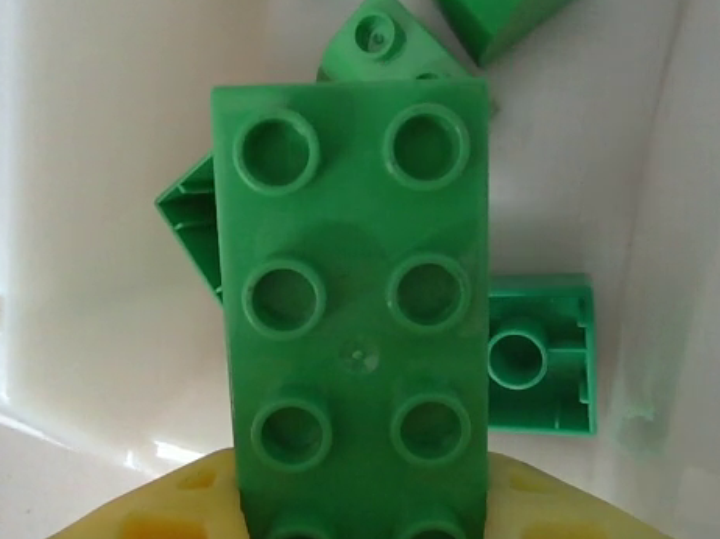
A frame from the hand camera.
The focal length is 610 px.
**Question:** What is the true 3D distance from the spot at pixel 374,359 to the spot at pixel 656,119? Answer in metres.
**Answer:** Around 0.095 m.

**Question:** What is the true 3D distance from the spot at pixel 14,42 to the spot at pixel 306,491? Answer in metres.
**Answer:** Around 0.082 m.

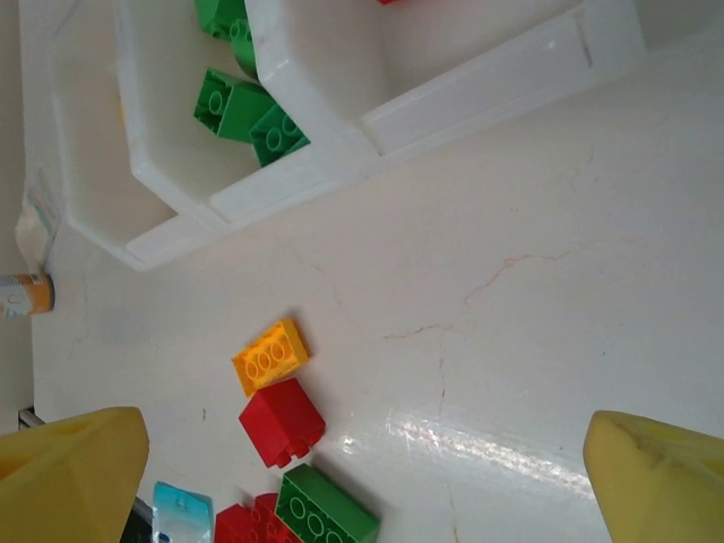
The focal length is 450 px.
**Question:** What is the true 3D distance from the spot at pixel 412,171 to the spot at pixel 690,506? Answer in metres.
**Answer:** Around 0.192 m.

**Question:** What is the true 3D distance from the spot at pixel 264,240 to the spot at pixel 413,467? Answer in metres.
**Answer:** Around 0.175 m.

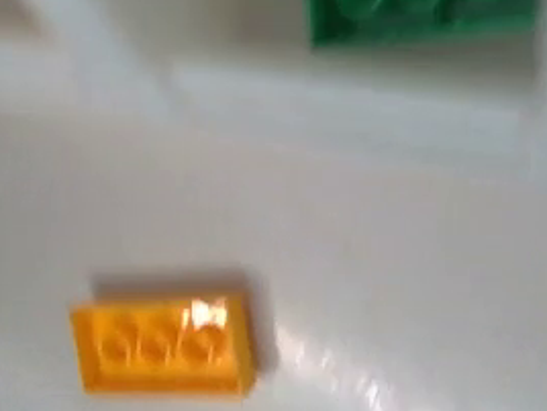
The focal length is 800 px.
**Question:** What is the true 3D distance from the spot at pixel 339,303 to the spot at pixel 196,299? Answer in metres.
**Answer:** Around 0.047 m.

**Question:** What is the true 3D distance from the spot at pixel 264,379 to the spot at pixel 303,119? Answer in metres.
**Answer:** Around 0.102 m.

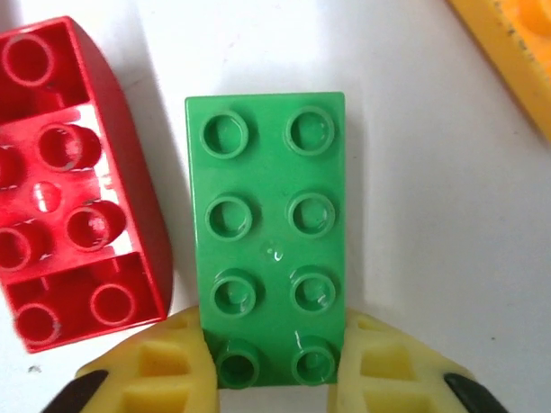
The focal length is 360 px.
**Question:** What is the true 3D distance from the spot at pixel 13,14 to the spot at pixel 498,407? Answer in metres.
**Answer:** Around 0.125 m.

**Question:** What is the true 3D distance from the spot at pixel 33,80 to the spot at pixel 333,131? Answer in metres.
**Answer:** Around 0.059 m.

